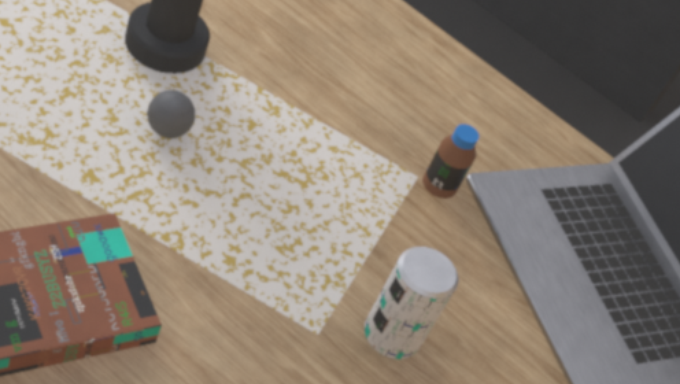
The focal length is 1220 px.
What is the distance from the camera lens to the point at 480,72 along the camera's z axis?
5.560ft

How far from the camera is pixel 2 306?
3.873 feet

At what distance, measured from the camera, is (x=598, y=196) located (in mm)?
1576

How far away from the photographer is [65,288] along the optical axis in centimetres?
121.6

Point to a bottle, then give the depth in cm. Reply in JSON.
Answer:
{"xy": [451, 162], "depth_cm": 146.2}

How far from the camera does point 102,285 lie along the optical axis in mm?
1231

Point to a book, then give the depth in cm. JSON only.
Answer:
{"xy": [30, 298], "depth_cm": 119.7}

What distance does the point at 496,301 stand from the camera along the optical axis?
1.422 metres

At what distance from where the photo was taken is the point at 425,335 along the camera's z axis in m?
1.299

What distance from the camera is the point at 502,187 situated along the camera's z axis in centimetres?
153.5

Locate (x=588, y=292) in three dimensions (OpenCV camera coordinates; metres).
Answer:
(0.297, 0.120, 1.459)
